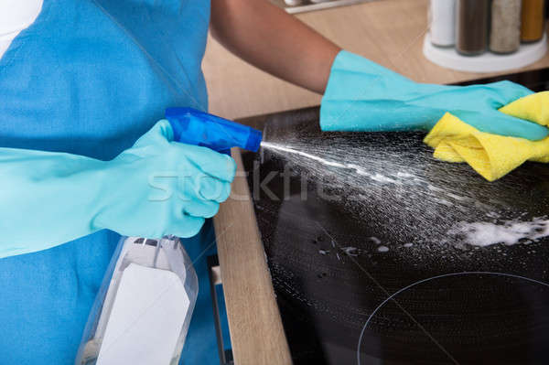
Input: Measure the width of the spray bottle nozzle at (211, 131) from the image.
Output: 1.2 inches
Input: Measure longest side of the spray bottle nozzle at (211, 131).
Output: 3.8 inches
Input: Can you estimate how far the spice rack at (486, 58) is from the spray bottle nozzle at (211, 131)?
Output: 20.9 inches
